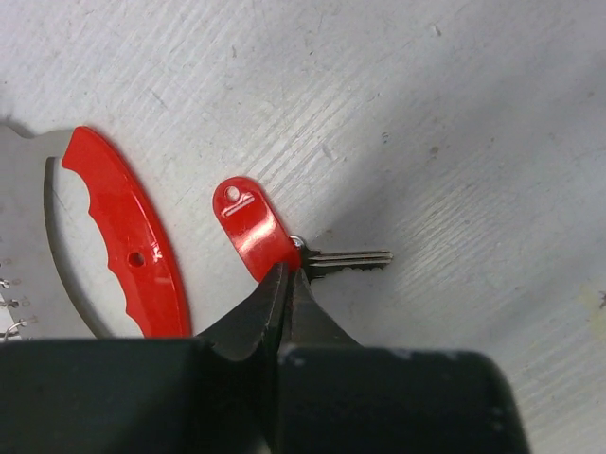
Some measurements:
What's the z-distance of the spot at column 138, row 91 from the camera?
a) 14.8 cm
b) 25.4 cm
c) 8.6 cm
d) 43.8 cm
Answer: a) 14.8 cm
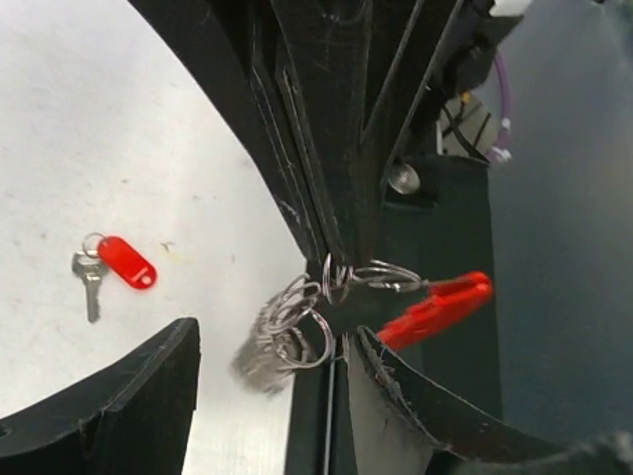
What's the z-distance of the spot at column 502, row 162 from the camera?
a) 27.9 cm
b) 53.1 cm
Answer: b) 53.1 cm
